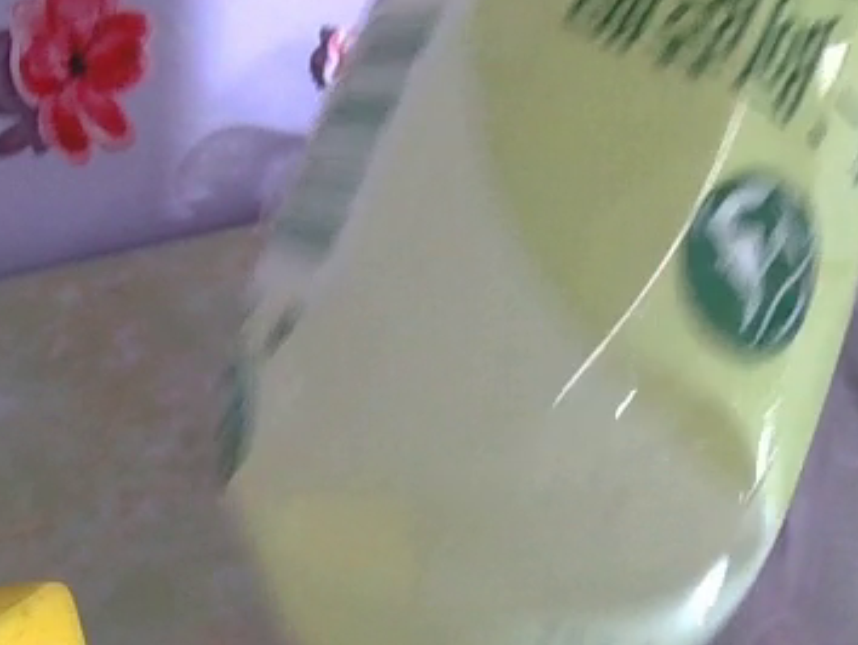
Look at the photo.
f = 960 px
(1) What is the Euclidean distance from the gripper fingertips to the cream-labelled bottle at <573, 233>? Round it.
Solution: 3 cm
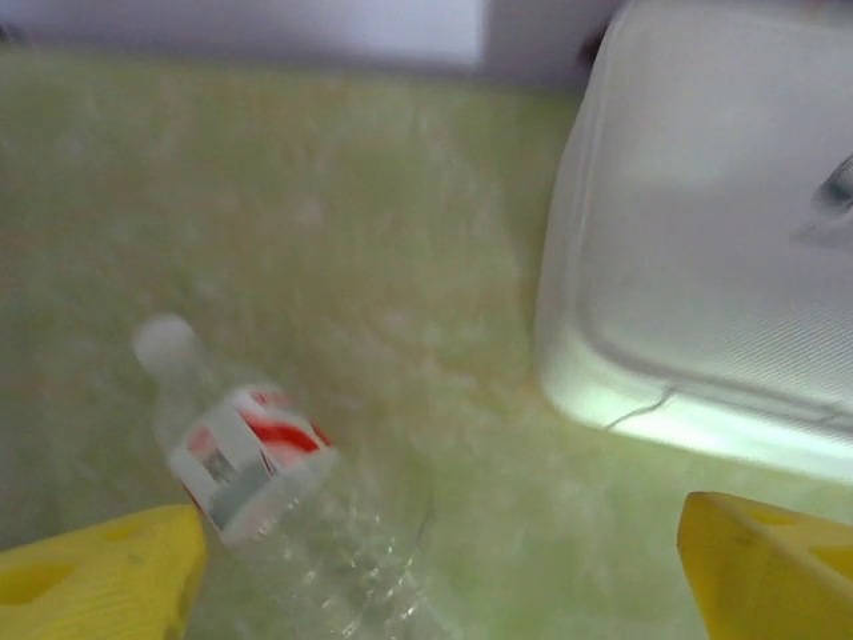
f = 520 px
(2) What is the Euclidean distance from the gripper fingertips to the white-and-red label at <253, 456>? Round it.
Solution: 17 cm
